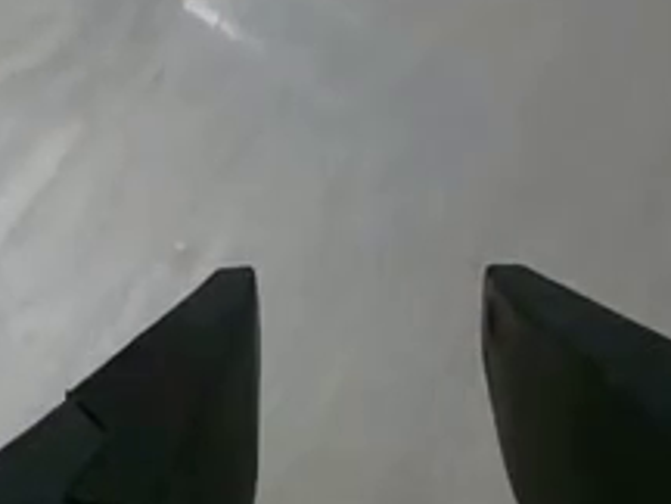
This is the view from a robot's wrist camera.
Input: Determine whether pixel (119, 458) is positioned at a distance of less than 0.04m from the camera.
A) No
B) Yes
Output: A) No
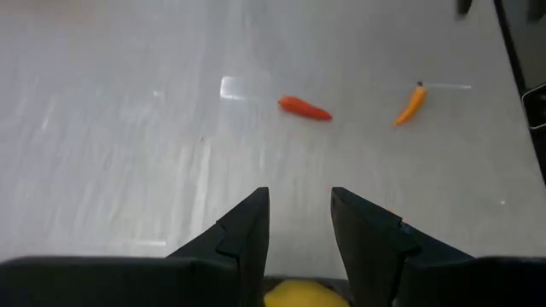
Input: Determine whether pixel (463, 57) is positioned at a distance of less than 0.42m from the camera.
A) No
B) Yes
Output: B) Yes
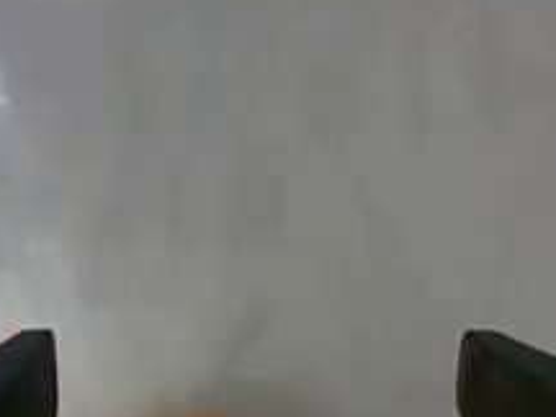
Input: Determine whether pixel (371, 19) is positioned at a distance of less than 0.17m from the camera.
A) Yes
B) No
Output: B) No
